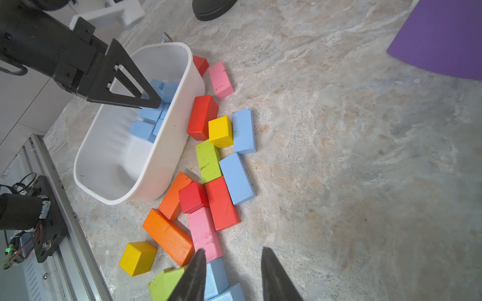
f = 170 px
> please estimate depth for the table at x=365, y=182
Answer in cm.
Roughly 18.2 centimetres
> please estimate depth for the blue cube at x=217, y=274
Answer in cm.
Roughly 18.8 centimetres
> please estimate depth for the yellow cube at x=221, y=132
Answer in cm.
Roughly 23.5 centimetres
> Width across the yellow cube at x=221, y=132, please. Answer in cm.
Roughly 3.4 centimetres
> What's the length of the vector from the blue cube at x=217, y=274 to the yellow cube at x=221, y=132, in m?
Roughly 0.161 metres
